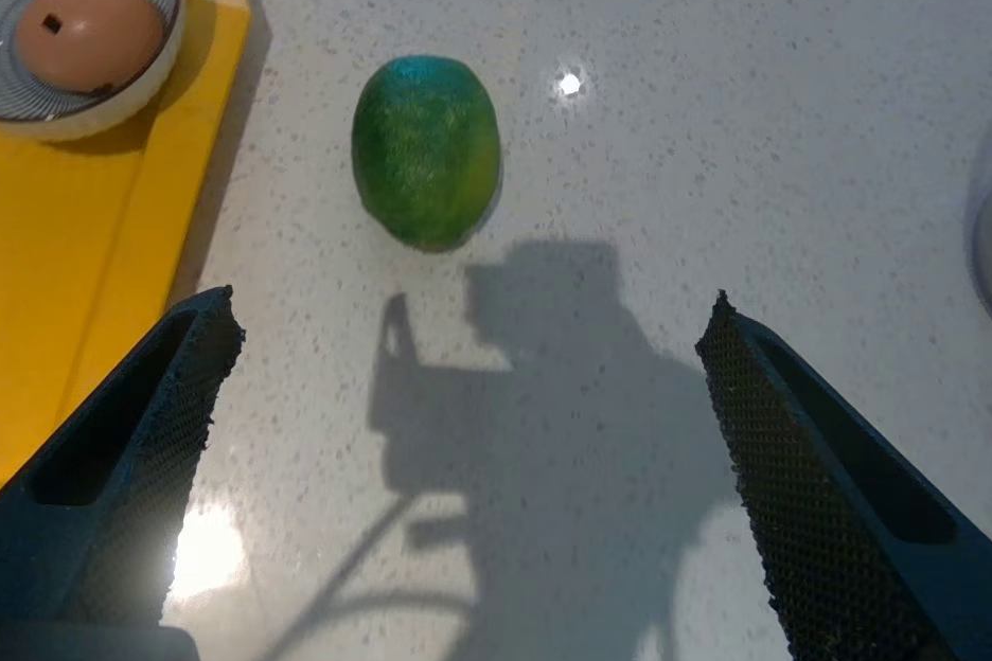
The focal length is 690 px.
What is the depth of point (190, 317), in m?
0.112
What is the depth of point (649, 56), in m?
0.352
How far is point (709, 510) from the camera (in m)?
0.328
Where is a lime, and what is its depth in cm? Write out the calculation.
Pixel: (424, 149)
Edge pixels: (426, 55), (426, 252)
Apparent span = 252 - 55 = 197 px
Actual span: about 8.1 cm
Depth = focal length * actual span / apparent span = 690 * 8.1 / 197 = 28.4 cm
